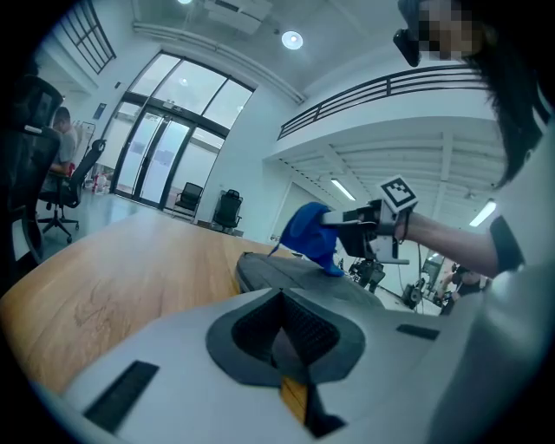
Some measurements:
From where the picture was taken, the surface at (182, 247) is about 42 cm away.
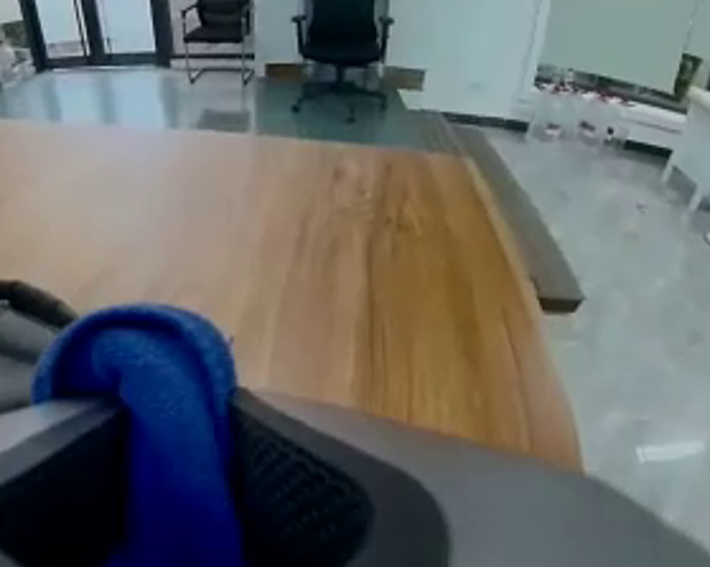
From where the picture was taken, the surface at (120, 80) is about 272 cm away.
